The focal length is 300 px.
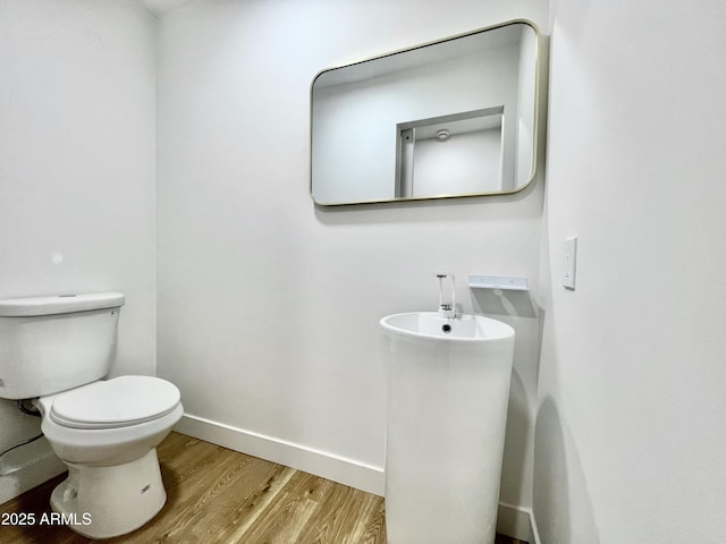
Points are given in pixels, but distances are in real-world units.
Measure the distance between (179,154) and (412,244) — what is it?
146cm

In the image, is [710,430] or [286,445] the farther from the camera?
[286,445]

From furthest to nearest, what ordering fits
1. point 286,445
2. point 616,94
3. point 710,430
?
point 286,445 > point 616,94 > point 710,430

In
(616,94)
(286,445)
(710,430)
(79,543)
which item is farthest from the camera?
(286,445)

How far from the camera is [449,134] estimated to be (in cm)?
117

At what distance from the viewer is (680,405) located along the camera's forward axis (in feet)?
1.17

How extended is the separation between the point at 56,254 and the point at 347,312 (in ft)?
4.50

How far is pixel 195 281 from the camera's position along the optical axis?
5.57ft

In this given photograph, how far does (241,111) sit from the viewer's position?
5.08 feet

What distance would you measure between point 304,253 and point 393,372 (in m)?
0.76

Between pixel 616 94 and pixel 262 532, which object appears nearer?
pixel 616 94

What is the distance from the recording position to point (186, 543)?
105cm

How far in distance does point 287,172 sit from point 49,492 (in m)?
1.74

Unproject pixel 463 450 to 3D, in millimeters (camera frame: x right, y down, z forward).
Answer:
(278, 495, 830)

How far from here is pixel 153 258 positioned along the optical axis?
5.91ft

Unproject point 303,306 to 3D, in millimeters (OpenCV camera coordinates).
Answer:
(-284, 165, 1430)

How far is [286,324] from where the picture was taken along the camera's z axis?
1.47 meters

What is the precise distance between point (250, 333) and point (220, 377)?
329mm

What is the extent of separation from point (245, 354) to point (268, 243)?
594 mm

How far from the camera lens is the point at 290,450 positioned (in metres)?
1.45

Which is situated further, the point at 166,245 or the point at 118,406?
the point at 166,245

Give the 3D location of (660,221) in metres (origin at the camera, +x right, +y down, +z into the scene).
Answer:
(0.41, -0.07, 0.41)

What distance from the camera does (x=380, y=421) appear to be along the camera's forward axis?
4.25 ft
